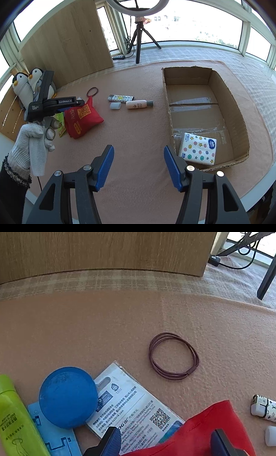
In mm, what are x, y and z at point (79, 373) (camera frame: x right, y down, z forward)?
(-49, 22, 148)

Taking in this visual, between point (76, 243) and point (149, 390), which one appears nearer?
point (149, 390)

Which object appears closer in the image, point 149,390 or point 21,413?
point 21,413

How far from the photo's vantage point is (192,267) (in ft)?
0.889

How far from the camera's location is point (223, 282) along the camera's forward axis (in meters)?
0.287

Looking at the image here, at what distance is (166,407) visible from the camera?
0.148m

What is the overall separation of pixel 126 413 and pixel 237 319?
195 millimetres

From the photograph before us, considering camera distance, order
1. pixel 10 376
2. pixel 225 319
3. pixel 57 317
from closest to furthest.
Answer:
pixel 10 376, pixel 57 317, pixel 225 319

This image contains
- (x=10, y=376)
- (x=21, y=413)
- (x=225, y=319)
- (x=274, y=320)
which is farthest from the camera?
(x=274, y=320)

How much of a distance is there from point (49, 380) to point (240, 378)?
190mm

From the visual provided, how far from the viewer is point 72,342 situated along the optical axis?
0.189 metres

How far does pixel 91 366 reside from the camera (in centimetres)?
17.4

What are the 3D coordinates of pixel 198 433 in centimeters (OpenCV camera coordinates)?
(4.0, 5.9, 10.9)

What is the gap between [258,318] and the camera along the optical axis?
0.242m

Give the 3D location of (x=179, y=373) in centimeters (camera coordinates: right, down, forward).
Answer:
(3.9, 2.7, 17.2)

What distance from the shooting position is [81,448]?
0.429ft

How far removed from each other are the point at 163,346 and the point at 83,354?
0.270 ft

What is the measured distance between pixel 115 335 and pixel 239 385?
5.60 inches

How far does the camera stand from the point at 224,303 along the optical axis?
0.809 ft

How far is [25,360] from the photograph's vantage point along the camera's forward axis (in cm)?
17.3

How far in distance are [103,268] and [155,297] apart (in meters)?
0.099

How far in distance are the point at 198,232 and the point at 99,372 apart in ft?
0.762
